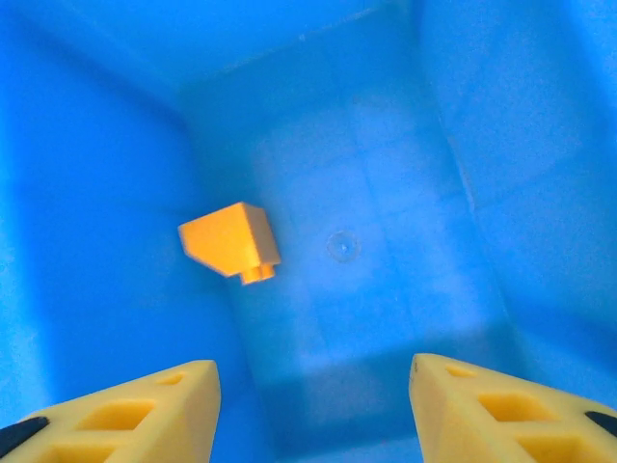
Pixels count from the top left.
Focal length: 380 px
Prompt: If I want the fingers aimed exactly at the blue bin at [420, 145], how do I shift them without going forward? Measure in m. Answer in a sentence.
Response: Shift it 0.052m to the right and 0.033m up.

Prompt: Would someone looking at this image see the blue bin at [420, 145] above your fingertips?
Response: Yes.

